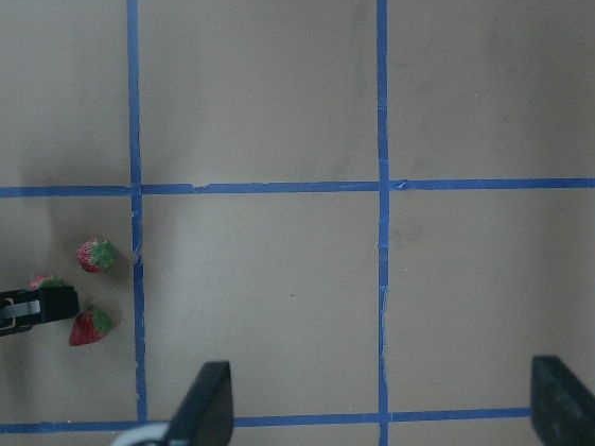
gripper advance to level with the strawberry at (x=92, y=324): 29.4 centimeters
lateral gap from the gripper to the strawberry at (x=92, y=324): 25.1 centimeters to the left
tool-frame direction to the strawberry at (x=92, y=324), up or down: down
